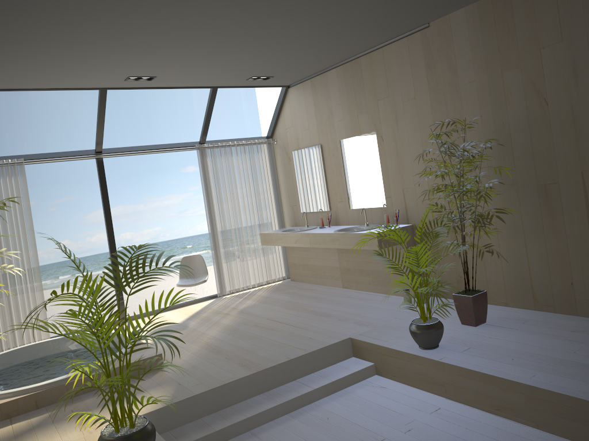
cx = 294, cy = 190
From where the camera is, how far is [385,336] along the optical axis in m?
4.29

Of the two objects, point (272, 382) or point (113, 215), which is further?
point (113, 215)

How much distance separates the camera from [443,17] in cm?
482

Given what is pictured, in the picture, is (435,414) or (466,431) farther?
(435,414)

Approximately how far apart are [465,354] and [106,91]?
180 inches

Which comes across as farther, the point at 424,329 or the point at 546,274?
the point at 546,274

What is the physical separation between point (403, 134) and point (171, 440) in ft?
11.9

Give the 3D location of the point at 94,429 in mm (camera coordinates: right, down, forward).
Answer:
(-1291, 1544, 3280)

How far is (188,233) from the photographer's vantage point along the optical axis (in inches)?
666

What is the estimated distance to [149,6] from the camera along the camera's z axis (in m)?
3.54

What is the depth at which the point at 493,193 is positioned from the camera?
4608 millimetres

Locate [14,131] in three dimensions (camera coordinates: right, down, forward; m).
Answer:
(-8.20, -1.72, 14.88)

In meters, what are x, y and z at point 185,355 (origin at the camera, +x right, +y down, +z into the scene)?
(-0.98, 1.49, 4.56)

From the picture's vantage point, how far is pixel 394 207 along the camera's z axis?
5.67 meters

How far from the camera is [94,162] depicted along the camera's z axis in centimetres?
1593

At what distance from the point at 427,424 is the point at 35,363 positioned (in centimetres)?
375

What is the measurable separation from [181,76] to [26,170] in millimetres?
11464

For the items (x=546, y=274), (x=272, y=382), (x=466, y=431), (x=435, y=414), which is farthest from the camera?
(x=546, y=274)

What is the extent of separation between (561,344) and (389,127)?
2813mm

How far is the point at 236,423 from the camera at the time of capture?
11.4 feet

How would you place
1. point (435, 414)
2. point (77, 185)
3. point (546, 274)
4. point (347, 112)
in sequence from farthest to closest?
point (77, 185) → point (347, 112) → point (546, 274) → point (435, 414)

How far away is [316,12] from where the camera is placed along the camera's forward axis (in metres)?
4.19

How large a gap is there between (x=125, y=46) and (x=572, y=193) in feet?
12.7
